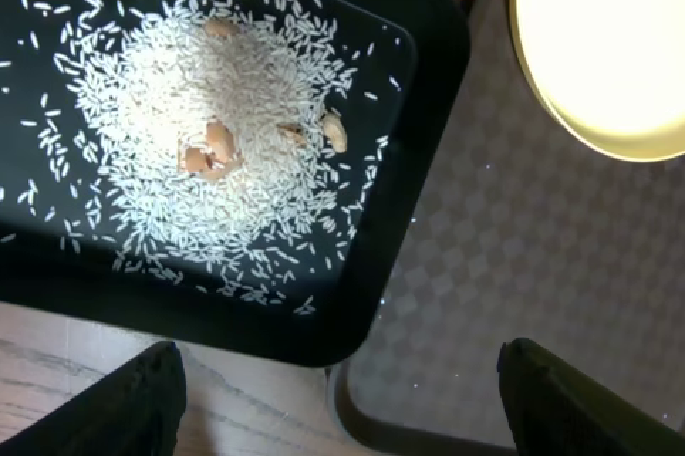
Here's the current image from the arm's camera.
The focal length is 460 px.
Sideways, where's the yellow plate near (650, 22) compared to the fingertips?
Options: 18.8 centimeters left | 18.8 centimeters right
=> 18.8 centimeters right
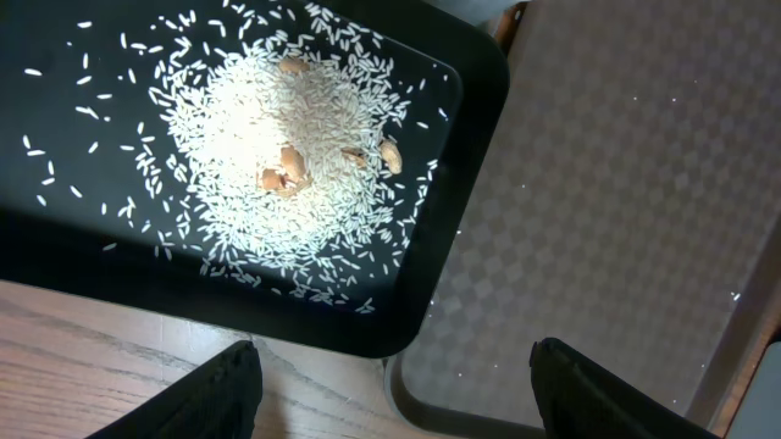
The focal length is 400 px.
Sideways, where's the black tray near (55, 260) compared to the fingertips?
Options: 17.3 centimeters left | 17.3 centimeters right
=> 17.3 centimeters left
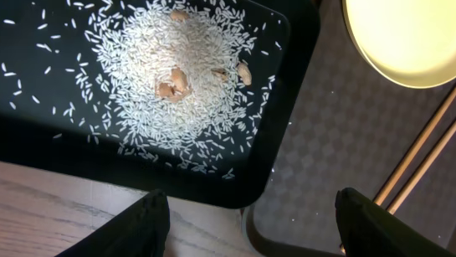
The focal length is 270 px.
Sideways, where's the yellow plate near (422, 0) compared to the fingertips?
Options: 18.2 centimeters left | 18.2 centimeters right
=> 18.2 centimeters right
